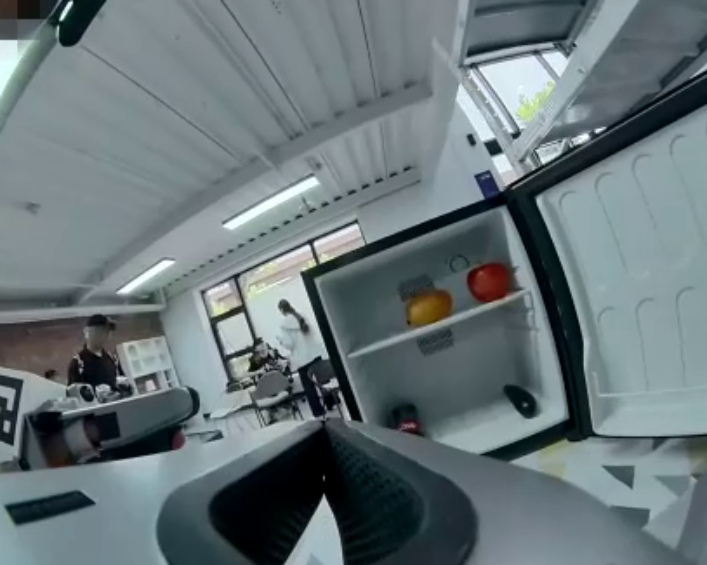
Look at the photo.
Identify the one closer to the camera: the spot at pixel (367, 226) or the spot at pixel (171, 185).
The spot at pixel (171, 185).
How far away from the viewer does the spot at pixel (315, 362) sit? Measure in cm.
310 centimeters.
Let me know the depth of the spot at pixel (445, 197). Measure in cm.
397 centimeters.
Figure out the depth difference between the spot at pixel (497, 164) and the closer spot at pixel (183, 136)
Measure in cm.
215 centimeters.
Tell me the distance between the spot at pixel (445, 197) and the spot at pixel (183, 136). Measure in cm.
360 centimeters.
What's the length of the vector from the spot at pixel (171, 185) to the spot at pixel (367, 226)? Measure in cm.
278 centimeters.
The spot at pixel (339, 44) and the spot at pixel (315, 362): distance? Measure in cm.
315 centimeters.
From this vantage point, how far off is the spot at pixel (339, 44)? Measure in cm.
153 centimeters.
